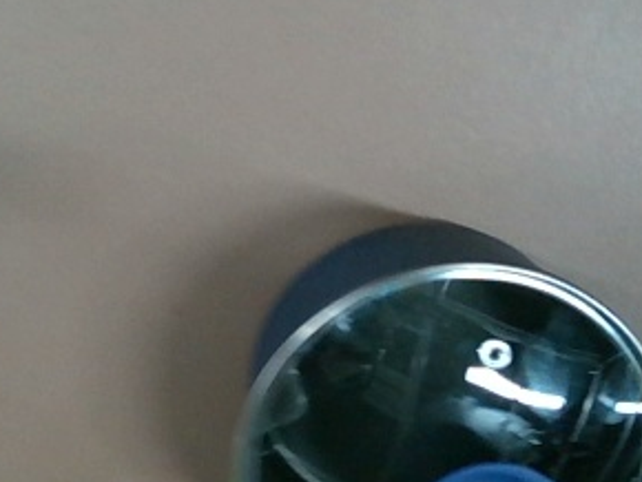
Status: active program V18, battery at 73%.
How far into the scene is the spot at (609, 385), counting from the camera? In cm, please. Leave out the unit.

38.7

What is the depth value of the spot at (567, 299)? In cm, please. Leave out the unit.

34.0

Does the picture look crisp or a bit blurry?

A bit blurry

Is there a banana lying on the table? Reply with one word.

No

If you measured straight from the spot at (138, 248) to the pot at (454, 434) with a ruler, what would you get? In cm, please. Leave out the unit.

17.1

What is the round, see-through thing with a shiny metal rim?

A glass lid

What's the depth of the pot at (454, 434) in this frame? In cm, please. Leave out the unit.

41.1

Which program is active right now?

The active program is V18.

